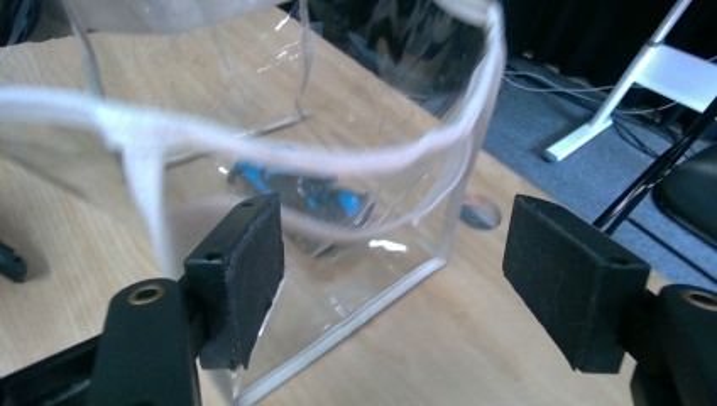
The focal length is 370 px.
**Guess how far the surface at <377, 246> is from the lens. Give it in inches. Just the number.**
13.1

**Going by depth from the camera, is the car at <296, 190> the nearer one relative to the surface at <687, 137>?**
Yes

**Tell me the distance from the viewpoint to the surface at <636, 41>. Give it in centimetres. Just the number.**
165.8

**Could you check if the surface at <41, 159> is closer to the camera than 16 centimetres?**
No

